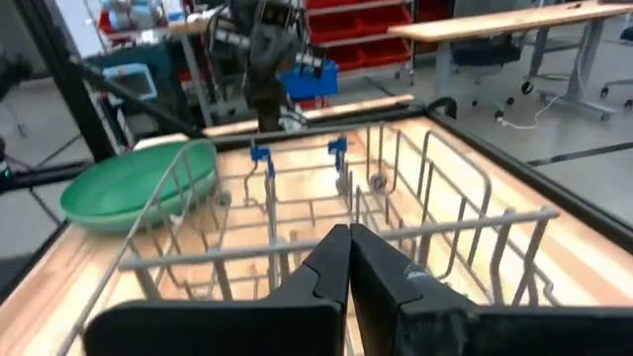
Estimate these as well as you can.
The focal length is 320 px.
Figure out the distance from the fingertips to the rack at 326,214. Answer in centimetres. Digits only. 36.6
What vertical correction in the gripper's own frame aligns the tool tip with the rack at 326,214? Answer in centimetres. 15.8 down
